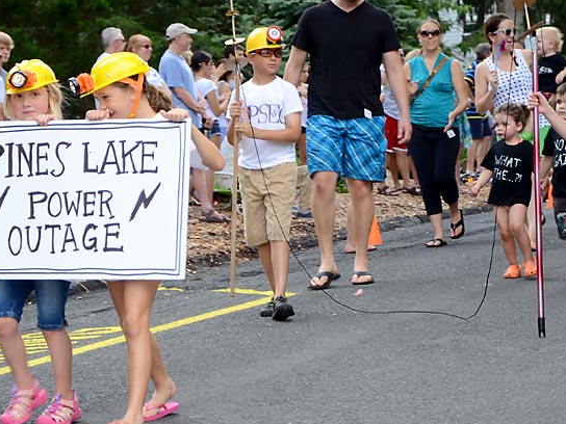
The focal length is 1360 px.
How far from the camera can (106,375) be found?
726 cm

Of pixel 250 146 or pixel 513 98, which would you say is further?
pixel 513 98

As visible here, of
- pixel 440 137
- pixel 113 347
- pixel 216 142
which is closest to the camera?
pixel 113 347

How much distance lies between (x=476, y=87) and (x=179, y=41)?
10.5 ft

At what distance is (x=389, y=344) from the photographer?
25.5ft

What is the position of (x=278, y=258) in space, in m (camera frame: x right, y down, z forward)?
(-0.03, 0.30, 8.94)

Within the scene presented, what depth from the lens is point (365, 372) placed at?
7.05m

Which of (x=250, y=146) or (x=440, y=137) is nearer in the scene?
(x=250, y=146)

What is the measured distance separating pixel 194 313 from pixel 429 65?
14.9 feet

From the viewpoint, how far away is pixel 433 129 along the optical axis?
12580 millimetres

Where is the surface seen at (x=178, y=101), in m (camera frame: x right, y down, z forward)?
(-1.14, -1.21, 14.92)

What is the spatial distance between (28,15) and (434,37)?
475 inches

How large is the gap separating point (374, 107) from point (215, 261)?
2966mm

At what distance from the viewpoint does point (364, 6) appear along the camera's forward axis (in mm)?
10118

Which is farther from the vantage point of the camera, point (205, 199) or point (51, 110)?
point (205, 199)

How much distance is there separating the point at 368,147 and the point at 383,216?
18.3ft

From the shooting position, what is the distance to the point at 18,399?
6.20m

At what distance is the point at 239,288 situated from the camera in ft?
34.9

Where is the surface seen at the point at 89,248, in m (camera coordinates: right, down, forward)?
(-0.85, 0.16, 6.07)

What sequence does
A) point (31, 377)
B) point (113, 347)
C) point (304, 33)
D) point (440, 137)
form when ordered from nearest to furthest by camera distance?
1. point (31, 377)
2. point (113, 347)
3. point (304, 33)
4. point (440, 137)

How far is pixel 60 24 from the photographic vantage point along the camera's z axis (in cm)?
2307

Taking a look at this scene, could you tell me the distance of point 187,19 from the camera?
24604mm

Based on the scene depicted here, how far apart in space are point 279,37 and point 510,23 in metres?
4.07
